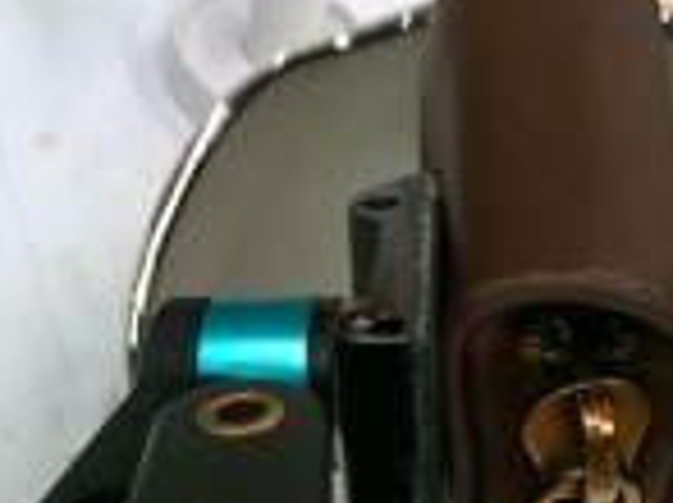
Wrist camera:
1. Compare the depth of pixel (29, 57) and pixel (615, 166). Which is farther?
Pixel (29, 57)
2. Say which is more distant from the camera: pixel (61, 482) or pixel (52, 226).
Pixel (52, 226)
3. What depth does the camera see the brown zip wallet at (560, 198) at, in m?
0.099 m
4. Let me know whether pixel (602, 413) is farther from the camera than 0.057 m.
Yes
